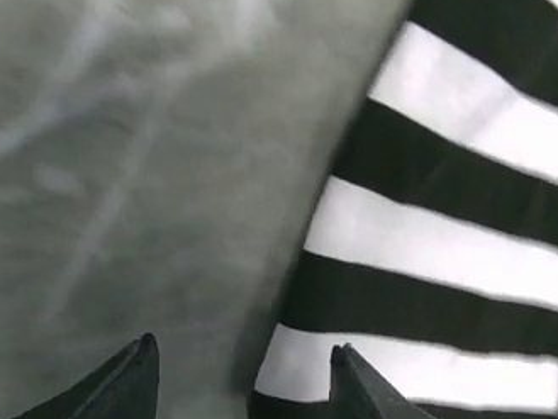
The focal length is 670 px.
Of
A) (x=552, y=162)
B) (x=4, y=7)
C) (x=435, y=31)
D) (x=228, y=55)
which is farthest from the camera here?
(x=552, y=162)

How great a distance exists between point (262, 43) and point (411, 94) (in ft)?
0.135

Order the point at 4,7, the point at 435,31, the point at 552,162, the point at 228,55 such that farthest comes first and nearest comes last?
1. the point at 552,162
2. the point at 435,31
3. the point at 228,55
4. the point at 4,7

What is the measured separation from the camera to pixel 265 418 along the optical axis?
0.170m

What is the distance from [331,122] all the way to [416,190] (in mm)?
30

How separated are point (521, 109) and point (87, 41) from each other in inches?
4.60

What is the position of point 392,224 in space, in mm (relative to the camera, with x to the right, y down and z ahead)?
(30, 4, 175)

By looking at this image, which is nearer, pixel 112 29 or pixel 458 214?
pixel 112 29

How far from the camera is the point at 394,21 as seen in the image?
0.165 meters

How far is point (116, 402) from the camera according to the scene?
10.5 cm

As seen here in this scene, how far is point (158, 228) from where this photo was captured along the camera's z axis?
14.9 cm

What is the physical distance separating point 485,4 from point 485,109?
26 millimetres

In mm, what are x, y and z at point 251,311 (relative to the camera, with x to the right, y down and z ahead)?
(-7, 26, 167)

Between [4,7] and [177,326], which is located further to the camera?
[177,326]

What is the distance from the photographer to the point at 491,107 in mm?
179

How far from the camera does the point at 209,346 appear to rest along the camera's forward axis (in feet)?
0.536

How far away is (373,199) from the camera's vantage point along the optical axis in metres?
0.170

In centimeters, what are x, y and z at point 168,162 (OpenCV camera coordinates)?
(-2.4, -1.0, 14.6)

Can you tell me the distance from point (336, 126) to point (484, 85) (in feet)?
0.137

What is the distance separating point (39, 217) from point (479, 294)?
126 mm

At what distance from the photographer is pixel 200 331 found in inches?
6.34

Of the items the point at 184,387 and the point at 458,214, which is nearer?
the point at 184,387

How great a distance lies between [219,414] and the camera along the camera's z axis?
17.0cm
